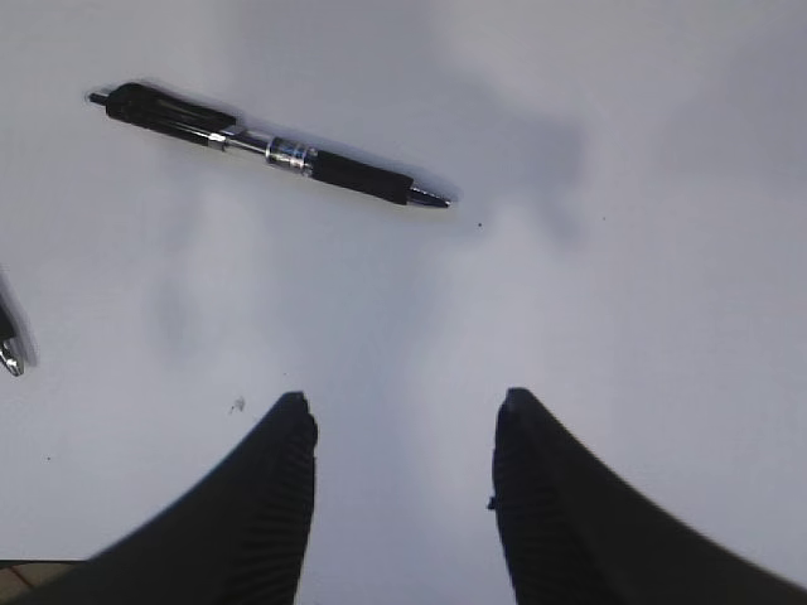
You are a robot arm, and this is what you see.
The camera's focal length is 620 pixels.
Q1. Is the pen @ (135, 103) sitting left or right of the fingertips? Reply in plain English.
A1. For alignment with the pen @ (135, 103), the direction of travel is left.

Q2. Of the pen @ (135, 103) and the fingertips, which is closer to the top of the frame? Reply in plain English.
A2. The pen @ (135, 103) is nearer the top of the frame than the fingertips.

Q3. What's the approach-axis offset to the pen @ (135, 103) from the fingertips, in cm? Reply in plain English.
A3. Looking down the gripper's axis, the fingertips are behind the pen @ (135, 103) by 15.2 centimeters.

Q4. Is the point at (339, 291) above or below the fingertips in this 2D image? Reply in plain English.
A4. The point at (339, 291) appears above the fingertips in the 2D image.

